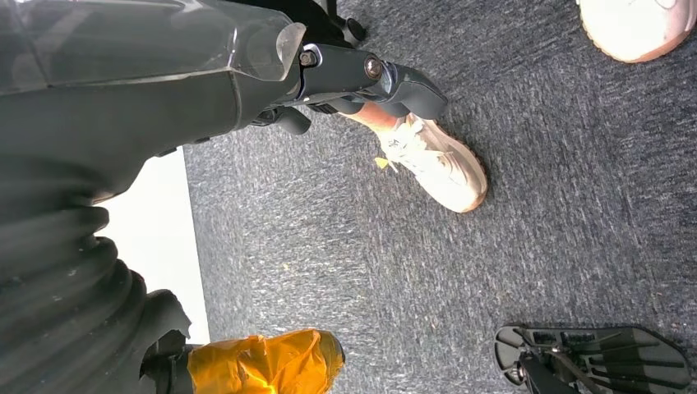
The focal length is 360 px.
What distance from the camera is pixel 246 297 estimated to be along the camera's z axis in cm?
102.7

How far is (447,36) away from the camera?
601 mm

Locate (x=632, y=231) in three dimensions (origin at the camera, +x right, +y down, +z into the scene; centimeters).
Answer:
(36.3, 4.7, 44.9)

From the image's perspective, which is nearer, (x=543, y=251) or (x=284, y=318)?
(x=543, y=251)

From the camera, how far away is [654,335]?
0.433 m

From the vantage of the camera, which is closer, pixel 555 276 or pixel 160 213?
pixel 555 276

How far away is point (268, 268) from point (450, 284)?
20.66 inches

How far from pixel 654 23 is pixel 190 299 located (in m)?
1.334

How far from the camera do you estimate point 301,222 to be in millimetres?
866

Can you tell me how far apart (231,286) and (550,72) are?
38.64 inches

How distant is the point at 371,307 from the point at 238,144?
61.1cm

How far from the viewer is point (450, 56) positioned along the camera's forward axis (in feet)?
1.968

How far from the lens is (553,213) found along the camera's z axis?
19.96 inches

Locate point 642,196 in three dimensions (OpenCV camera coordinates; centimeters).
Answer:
(36.9, 0.3, 44.2)

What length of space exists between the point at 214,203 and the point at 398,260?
0.695m

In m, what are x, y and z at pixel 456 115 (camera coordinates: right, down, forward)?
(0.181, -0.134, 0.597)

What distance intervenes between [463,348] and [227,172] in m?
0.810

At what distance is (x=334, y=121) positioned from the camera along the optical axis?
787mm

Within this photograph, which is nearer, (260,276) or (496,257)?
(496,257)

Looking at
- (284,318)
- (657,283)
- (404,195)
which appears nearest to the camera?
(657,283)

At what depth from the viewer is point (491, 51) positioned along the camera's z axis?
21.84 inches

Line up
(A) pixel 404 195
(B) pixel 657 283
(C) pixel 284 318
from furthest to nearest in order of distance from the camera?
(C) pixel 284 318 > (A) pixel 404 195 > (B) pixel 657 283

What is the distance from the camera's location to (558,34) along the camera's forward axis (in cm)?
49.5
